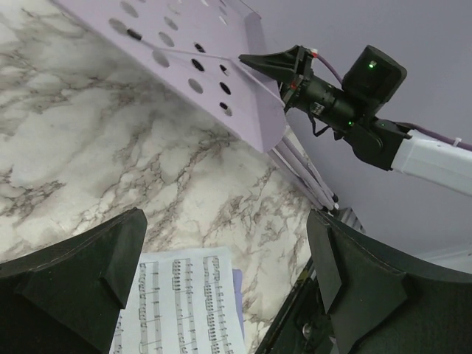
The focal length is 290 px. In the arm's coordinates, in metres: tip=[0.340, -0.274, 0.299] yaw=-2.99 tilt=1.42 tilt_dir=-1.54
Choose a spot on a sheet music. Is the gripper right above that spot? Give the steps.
Sheet music: pixel (181, 307)
Spot straight below the gripper: (80, 283)
Gap right in the image ~ 0.138 m
Gap up in the image ~ -0.017 m
Image right, in the arm's axes = (cos(yaw), sin(yaw)) = (cos(-2.99), sin(-2.99)) = (-0.989, -0.151)
Image up, in the arm's axes = (-sin(yaw), cos(yaw)) = (0.151, -0.989)
Move = gap right * image right + gap up * image up = 0.138 * (-0.989, -0.151) + (-0.017) * (0.151, -0.989) = (-0.139, -0.004) m
Goal = tip + move = (0.340, -0.274) + (-0.139, -0.004) = (0.201, -0.278) m
Length of the move = sqrt((-0.139)**2 + (-0.004)**2) = 0.139 m
Lined up (within 0.02 m)? 0.139 >= 0.02, so no
